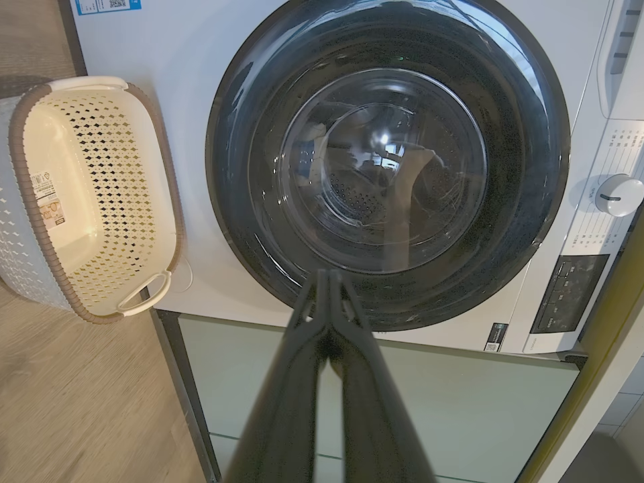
[request] Is the spot at pixel <164, 392> set back farther from the camera than the spot at pixel <535, 182>? Reply YES or NO.
[reply] YES
[request] Depth to the spot at pixel <616, 383>, please. Use cm.
[reply] ~49.6 cm
[request] From where this photo was taken, how far away is the spot at pixel <514, 300>? Use cm.
[reply] ~49.1 cm
[request] Quick sanity check: the spot at pixel <526, 455> more than 100 cm out from the camera? Reply YES or NO.
[reply] NO
